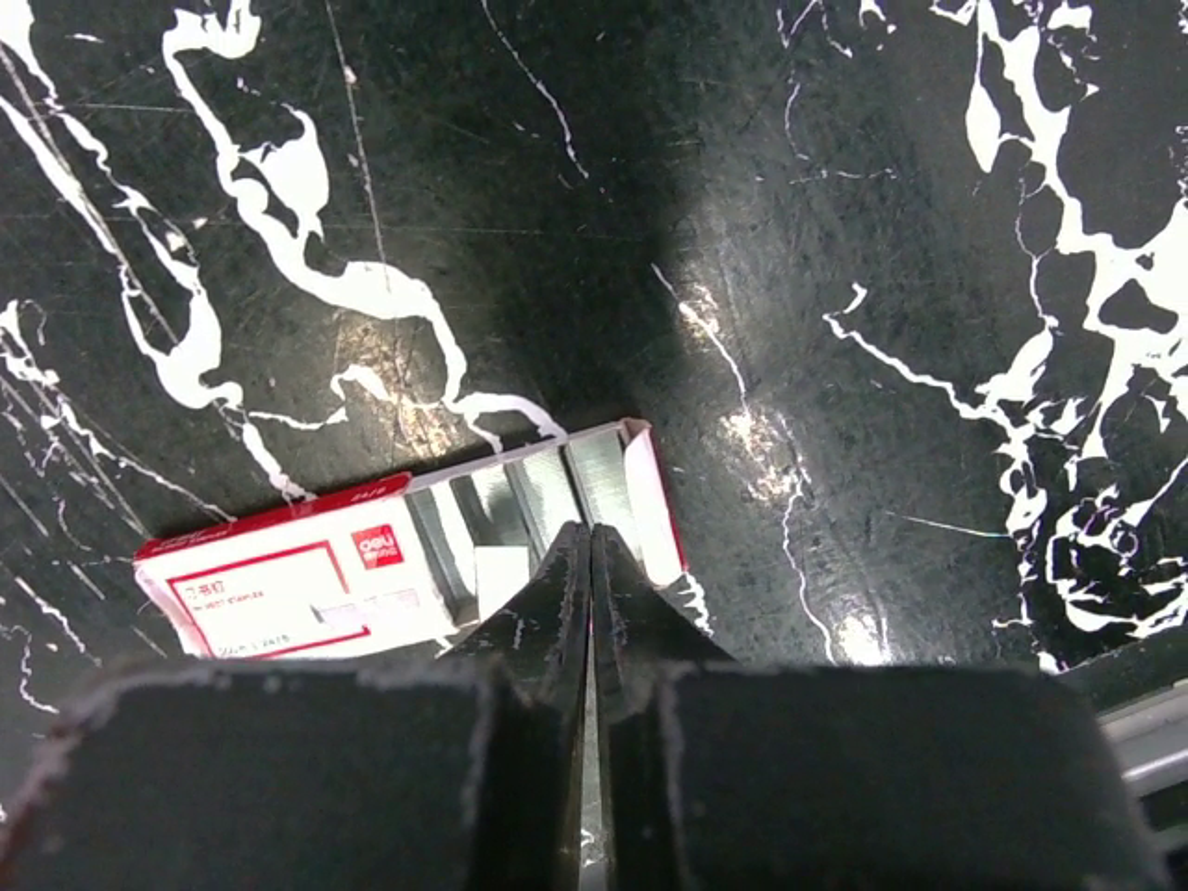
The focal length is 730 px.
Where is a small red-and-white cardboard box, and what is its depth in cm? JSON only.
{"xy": [323, 576], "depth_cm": 16.8}
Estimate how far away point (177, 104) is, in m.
0.14
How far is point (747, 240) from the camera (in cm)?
15.2
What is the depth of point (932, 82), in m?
0.14
